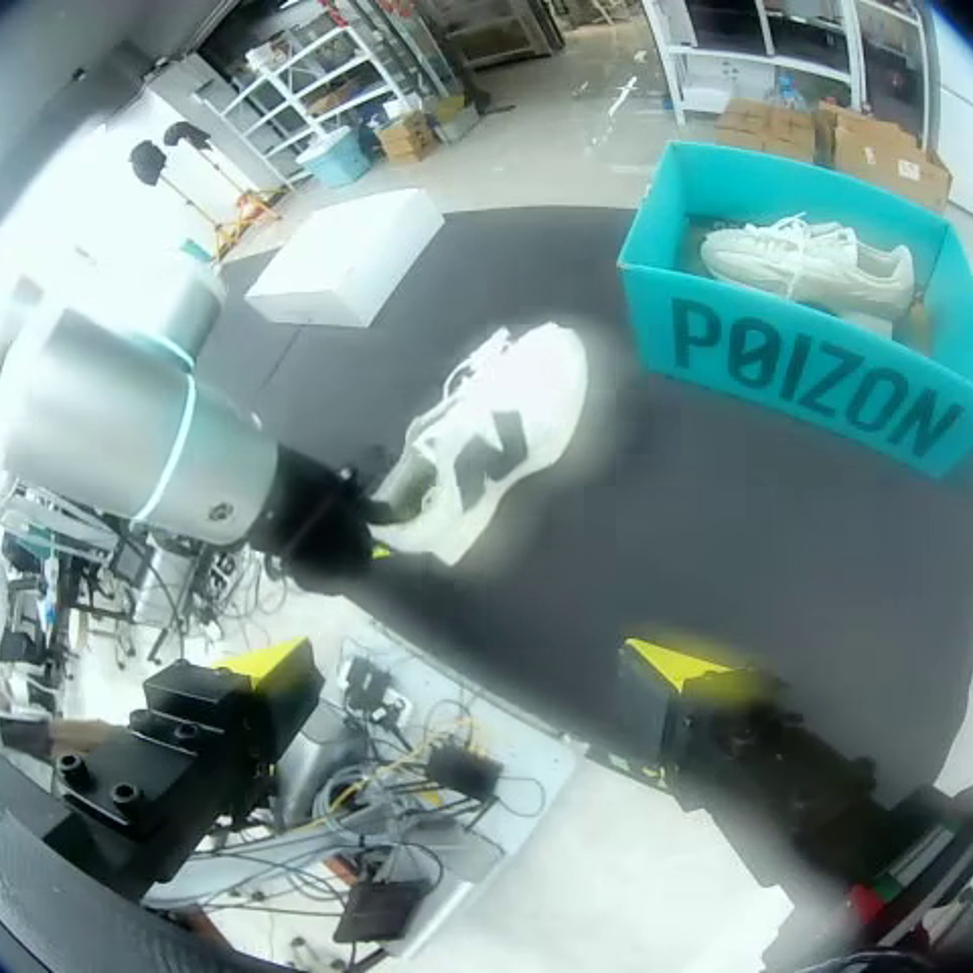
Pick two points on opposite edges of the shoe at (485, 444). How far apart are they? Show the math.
Physical span ≈ 10.7 cm
Endpoints: (441, 401), (520, 479)
Apparent span = √((520 − 441)² + (479 − 401)²) = 111 px
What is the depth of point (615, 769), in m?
0.913
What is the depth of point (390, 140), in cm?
246.6
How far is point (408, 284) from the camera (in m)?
0.693
